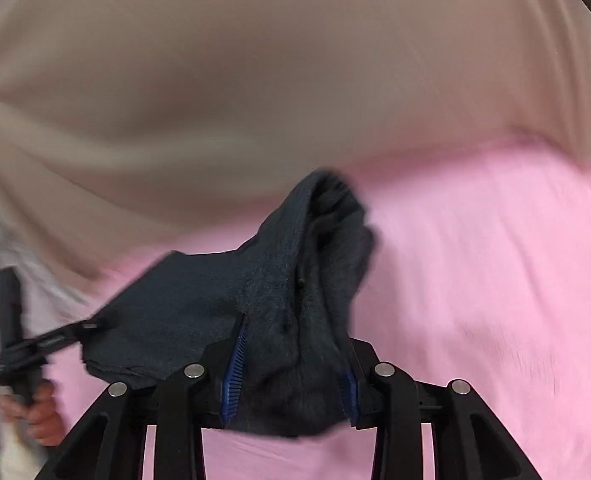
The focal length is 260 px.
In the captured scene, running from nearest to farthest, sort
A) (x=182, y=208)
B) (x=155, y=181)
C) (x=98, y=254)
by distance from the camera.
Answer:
(x=155, y=181), (x=182, y=208), (x=98, y=254)

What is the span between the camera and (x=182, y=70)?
0.21 metres

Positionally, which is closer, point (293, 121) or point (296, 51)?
point (296, 51)

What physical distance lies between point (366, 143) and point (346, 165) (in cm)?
4.7

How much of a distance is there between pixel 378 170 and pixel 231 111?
218 mm

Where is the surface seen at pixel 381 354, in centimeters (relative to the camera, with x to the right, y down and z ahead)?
(7.7, 9.9, 20.4)

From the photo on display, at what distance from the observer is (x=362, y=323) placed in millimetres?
238

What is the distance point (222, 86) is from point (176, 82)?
0.174 ft

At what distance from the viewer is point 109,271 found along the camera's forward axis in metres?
0.64

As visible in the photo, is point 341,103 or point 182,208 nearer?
point 341,103

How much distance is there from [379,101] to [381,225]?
15.2cm

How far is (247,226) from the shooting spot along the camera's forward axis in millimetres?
446

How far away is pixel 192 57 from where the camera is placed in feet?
0.67

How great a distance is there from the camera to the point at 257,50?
20.7 cm

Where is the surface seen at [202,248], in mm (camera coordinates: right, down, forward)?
(-178, 14, 478)

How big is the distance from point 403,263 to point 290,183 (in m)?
0.19

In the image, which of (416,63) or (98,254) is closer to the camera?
(416,63)

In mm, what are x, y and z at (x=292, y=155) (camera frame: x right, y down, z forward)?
(-3, -108, 320)

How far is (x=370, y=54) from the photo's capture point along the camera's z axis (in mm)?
210

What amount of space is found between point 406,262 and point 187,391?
0.25m

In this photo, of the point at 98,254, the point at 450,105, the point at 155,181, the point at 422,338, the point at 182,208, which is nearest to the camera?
the point at 422,338

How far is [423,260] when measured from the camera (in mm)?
253

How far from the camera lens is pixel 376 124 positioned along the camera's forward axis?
28.4 centimetres
